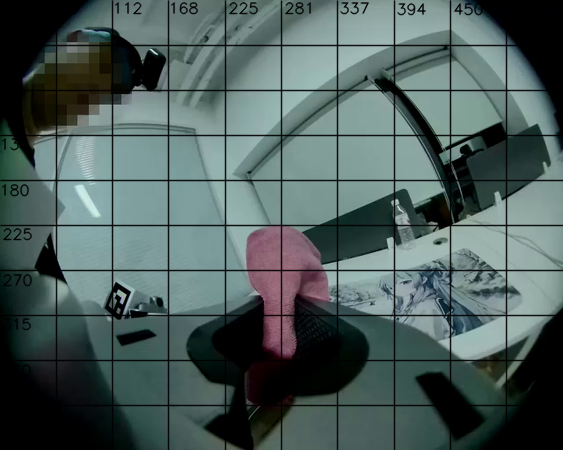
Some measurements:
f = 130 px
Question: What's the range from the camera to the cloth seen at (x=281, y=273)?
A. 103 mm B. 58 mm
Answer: A

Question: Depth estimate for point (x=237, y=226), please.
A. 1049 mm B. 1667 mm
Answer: A

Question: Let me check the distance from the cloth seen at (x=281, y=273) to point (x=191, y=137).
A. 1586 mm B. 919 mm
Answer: A

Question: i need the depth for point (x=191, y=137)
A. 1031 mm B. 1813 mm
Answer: A

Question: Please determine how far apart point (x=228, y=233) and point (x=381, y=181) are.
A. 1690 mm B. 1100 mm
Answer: B

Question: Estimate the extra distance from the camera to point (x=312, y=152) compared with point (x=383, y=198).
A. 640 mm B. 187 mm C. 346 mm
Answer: C

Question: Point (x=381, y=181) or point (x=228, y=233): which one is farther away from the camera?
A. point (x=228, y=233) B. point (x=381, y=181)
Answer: A

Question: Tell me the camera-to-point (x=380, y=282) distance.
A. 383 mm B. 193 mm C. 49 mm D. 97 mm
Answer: A

